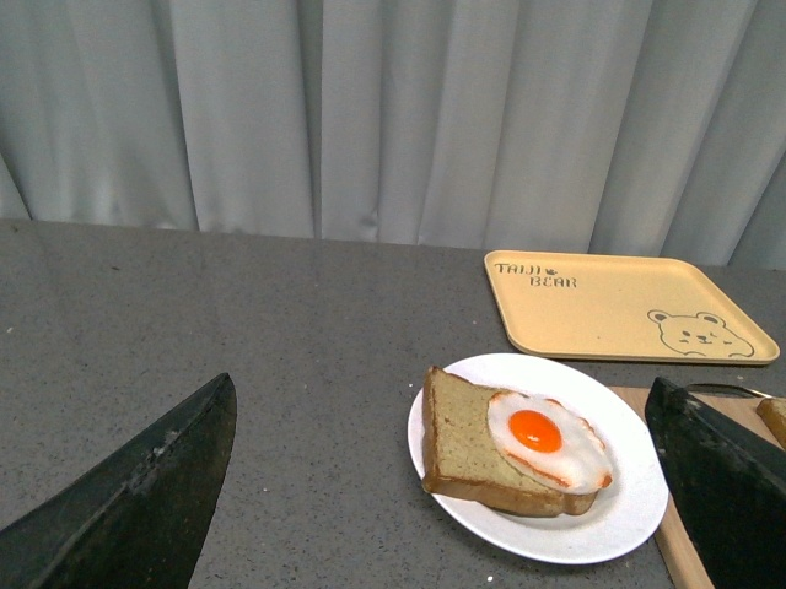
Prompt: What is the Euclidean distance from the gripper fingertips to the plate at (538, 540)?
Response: 28.5 cm.

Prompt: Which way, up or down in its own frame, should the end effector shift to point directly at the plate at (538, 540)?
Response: Down.

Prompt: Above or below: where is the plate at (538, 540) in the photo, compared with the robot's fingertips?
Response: Below.

